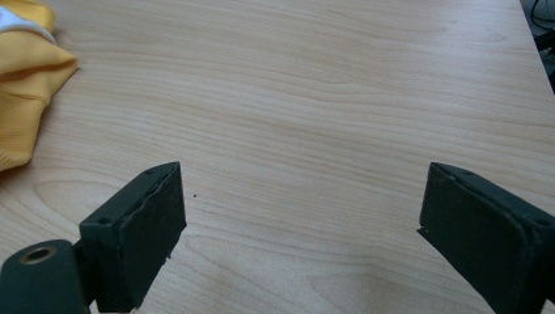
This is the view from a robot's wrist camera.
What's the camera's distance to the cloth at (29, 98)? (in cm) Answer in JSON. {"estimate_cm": 16.4}
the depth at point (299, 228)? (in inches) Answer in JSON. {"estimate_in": 5.0}
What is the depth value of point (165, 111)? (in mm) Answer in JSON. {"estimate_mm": 174}
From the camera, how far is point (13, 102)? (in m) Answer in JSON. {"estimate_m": 0.157}
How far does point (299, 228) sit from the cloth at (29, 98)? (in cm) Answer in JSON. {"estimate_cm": 17.1}
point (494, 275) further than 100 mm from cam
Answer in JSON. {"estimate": false}
